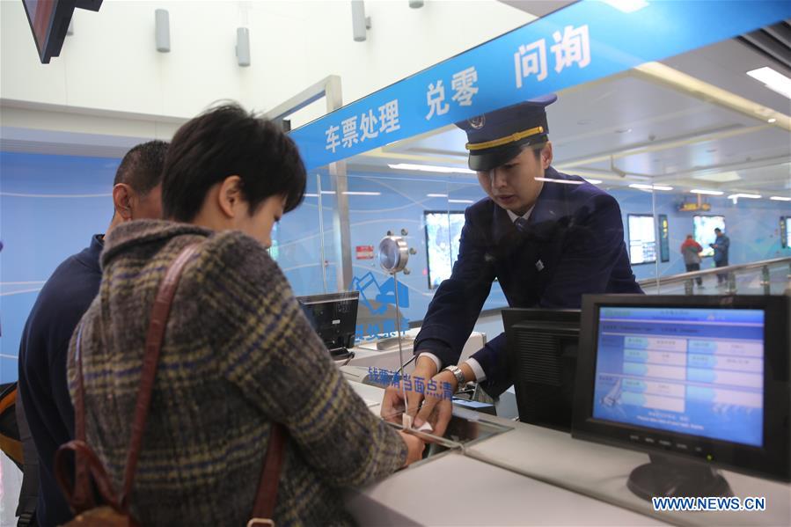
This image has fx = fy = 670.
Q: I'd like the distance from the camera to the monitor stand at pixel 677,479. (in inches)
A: 43.7 inches
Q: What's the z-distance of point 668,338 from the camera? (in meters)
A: 1.110 meters
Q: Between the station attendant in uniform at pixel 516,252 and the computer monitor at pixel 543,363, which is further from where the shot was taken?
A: the station attendant in uniform
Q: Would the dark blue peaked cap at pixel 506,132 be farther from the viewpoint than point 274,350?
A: yes
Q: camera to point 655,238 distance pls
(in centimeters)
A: 175.5 centimeters
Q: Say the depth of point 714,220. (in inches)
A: 64.6 inches
